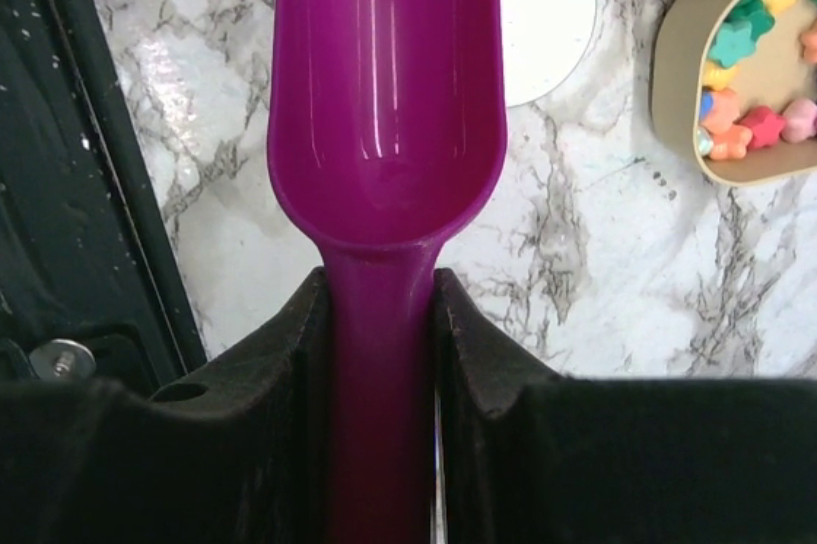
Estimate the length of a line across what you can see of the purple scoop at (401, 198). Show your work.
Actual span ~ 4.7 cm
Edge pixels: (277, 198), (486, 198)
Span in the image = 486 - 277 = 209 px
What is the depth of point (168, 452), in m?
0.046
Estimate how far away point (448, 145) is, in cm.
14.6
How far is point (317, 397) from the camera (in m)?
0.095
